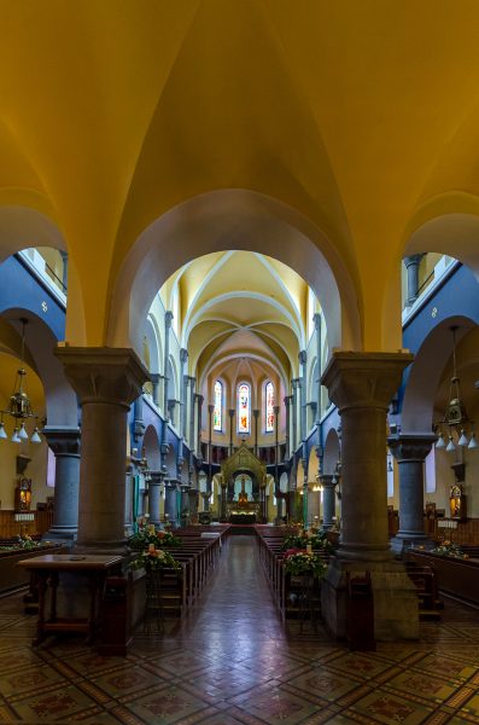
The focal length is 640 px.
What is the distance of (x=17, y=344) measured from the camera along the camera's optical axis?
1725 centimetres

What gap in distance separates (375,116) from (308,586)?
6530 mm

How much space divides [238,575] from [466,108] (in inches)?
480

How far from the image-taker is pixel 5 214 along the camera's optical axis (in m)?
9.96

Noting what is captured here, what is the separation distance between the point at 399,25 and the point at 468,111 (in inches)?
58.1

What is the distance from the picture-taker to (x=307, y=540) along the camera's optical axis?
443 inches

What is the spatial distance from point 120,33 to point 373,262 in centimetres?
453

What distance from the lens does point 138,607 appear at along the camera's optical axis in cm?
918

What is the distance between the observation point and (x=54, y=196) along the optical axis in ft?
29.7

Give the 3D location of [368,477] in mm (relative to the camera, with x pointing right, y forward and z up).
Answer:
(1807, 9000, -1612)

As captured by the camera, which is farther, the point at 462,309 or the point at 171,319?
the point at 171,319

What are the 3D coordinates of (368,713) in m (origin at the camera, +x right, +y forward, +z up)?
(1.12, 5.59, -3.05)

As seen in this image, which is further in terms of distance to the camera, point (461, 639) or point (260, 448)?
point (260, 448)

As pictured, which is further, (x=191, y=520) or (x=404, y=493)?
(x=191, y=520)

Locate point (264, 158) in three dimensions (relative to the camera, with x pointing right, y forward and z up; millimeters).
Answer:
(373, 9461, 2991)

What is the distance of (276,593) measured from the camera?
11.5 meters

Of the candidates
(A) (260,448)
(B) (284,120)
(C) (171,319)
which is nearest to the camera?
(B) (284,120)

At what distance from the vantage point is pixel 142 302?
1093 centimetres

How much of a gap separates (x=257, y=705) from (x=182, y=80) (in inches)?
280

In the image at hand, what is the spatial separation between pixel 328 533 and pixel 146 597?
33.4 ft

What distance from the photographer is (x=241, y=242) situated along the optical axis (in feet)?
38.8

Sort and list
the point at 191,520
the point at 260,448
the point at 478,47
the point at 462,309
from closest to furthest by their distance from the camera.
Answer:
the point at 478,47
the point at 462,309
the point at 191,520
the point at 260,448

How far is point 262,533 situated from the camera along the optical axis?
2527 centimetres
